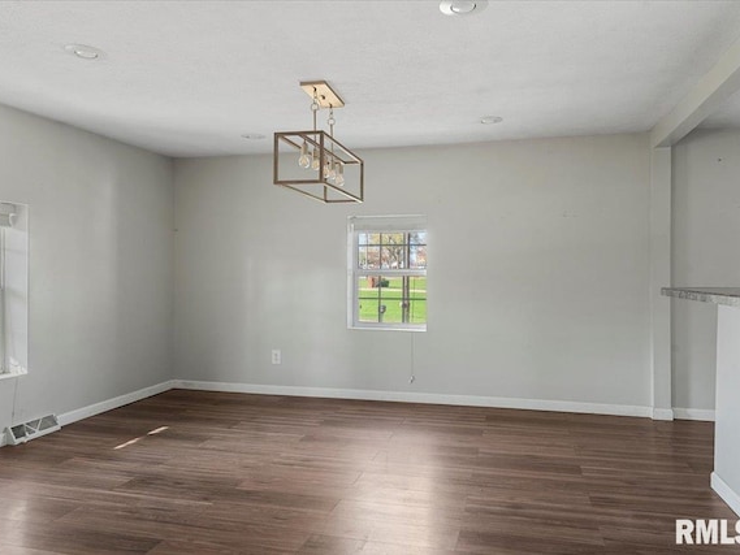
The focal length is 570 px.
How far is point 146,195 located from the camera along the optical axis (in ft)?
18.2

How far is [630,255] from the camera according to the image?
4937 millimetres

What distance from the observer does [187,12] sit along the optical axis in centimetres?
258

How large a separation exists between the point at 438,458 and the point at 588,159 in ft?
9.68

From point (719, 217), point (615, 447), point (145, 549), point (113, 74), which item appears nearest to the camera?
point (145, 549)

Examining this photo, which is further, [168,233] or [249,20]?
[168,233]

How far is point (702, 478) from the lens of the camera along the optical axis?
11.2 ft

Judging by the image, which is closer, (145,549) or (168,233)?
(145,549)

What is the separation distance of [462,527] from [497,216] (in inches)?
122

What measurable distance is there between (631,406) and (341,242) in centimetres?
301

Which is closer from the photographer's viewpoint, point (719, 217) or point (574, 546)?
point (574, 546)

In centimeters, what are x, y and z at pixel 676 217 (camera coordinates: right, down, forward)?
(261, -51, 484)

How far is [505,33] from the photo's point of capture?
110 inches

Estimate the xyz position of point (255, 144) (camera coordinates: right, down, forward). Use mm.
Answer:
(-1077, -1248, 5312)

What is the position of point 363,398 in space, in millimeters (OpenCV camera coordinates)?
(-64, 1177, 5504)

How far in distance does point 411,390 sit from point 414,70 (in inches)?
122

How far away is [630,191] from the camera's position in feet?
16.2

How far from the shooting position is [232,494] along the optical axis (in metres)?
3.18

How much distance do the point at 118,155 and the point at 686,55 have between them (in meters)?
4.55

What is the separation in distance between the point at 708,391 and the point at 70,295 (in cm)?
538

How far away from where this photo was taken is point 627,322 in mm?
4940

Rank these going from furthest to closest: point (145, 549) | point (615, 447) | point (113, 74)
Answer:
point (615, 447) > point (113, 74) > point (145, 549)

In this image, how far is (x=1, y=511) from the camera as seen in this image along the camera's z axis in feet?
9.61
